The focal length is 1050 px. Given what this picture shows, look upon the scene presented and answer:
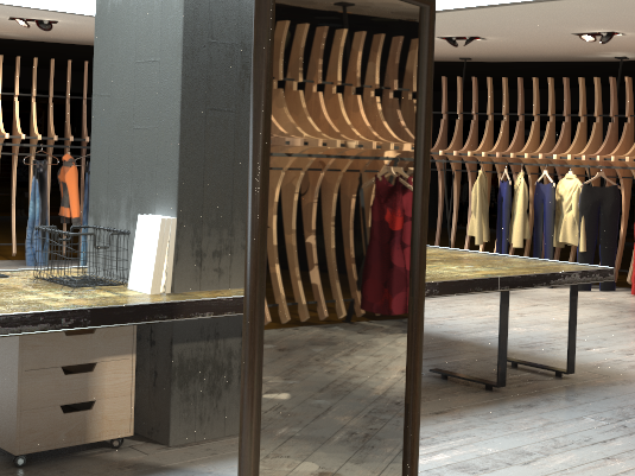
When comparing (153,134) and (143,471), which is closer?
(143,471)

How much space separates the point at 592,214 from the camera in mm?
11736

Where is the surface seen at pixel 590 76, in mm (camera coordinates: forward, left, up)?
(16752, -4448, 2632)

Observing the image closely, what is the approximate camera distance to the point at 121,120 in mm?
5541

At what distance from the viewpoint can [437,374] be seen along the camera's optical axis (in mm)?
7033

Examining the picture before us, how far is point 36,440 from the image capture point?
16.0ft

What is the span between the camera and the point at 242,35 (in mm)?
5288

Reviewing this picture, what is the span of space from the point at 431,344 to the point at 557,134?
1305 cm

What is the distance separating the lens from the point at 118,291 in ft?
17.0

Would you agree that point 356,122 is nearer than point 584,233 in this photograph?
Yes

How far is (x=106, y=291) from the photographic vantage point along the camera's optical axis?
5.16 m

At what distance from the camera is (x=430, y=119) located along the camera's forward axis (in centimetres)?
293

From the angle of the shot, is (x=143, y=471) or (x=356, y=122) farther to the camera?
(x=143, y=471)

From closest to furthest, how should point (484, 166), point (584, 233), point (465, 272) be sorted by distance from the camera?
point (465, 272) → point (584, 233) → point (484, 166)

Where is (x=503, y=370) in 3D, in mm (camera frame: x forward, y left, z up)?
(6514, -1159, -828)

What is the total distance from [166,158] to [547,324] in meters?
5.08

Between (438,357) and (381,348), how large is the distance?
4.87 meters

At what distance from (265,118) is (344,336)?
655 mm

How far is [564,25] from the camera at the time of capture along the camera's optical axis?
389 inches

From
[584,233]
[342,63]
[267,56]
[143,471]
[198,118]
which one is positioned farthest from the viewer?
[584,233]

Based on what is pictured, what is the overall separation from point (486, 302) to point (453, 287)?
15.9 feet

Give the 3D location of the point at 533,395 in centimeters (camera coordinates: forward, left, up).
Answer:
(644, -133, -97)

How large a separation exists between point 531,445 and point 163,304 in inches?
78.2
